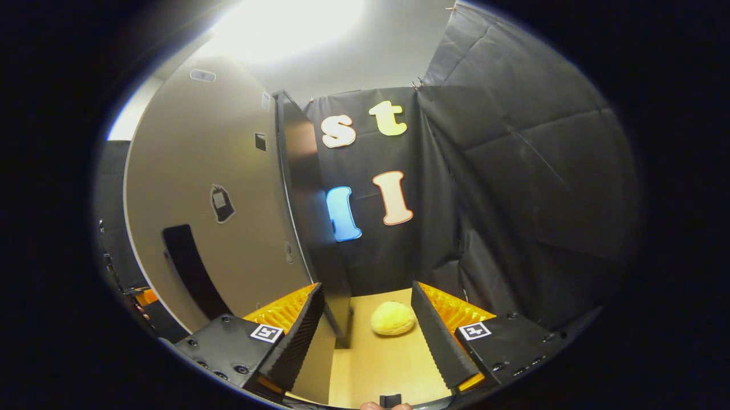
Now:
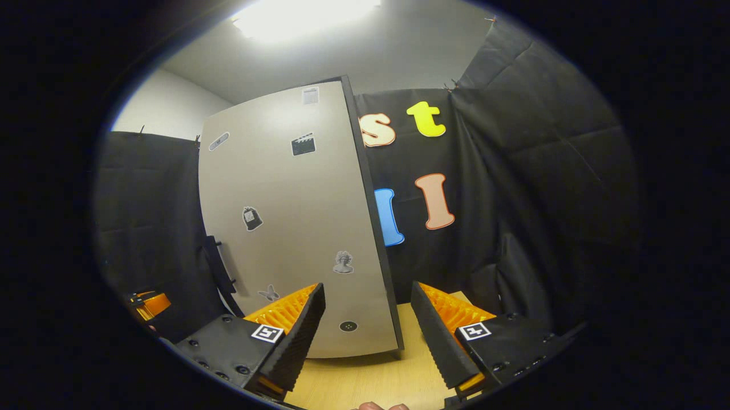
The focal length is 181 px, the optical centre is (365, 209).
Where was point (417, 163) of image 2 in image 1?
[376, 161]
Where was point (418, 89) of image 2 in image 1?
[383, 88]
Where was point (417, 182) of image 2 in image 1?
[375, 180]
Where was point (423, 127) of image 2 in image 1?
[384, 126]
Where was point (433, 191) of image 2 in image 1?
[391, 188]
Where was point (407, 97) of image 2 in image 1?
[371, 97]
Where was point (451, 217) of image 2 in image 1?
[410, 213]
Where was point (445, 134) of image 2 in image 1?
[406, 132]
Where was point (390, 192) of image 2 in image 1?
[347, 190]
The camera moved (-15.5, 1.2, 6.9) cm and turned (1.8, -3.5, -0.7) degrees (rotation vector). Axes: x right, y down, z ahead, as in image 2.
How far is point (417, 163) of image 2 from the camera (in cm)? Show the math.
Match in image 1: (376, 161)
Lens distortion: too large to triangulate
Depth ≈ 90.4 cm
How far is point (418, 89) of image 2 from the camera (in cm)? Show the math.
Match in image 1: (383, 88)
Lens distortion: too large to triangulate
Depth ≈ 92.3 cm
